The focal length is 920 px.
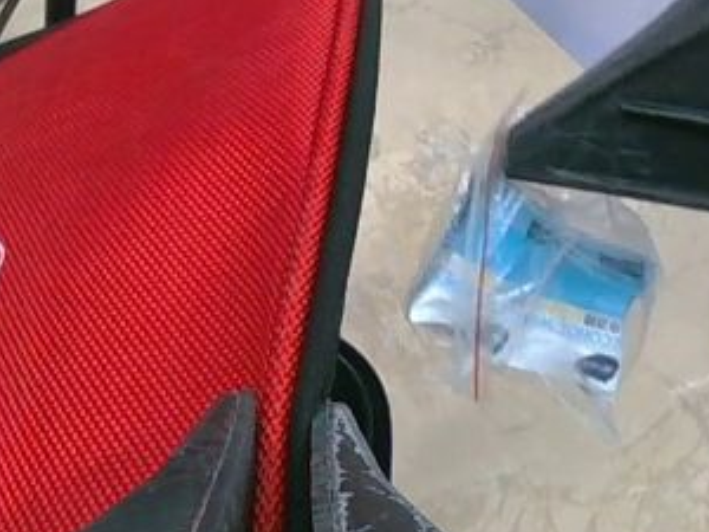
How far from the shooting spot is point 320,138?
17.5cm

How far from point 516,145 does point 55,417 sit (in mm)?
149

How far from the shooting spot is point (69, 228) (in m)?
0.197

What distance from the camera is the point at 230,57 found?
21.4 centimetres

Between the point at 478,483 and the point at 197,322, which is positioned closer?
the point at 197,322

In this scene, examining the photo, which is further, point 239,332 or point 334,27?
point 334,27

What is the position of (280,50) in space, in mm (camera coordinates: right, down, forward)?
(-17, -48, 204)

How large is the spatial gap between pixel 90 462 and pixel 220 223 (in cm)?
4.9

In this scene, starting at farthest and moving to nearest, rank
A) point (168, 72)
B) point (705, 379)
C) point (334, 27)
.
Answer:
point (705, 379)
point (168, 72)
point (334, 27)

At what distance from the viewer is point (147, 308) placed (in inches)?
6.60

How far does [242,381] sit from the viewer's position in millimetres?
144

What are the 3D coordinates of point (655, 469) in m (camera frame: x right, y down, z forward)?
(0.174, 0.117, 0.535)

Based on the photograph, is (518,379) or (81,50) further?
(518,379)

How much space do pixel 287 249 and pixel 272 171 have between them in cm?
2.3

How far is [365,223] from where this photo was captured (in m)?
0.562

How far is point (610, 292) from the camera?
0.272m

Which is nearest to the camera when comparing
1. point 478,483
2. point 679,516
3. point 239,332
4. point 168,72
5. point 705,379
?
point 239,332

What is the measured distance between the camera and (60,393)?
0.165 meters

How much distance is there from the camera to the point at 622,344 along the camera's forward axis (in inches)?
11.12

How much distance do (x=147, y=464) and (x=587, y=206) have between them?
166 millimetres

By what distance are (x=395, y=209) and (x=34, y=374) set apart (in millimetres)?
422

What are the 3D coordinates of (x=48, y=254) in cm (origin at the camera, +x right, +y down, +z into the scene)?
(-6.5, -0.3, 19.5)

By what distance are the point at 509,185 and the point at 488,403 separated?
0.900 feet
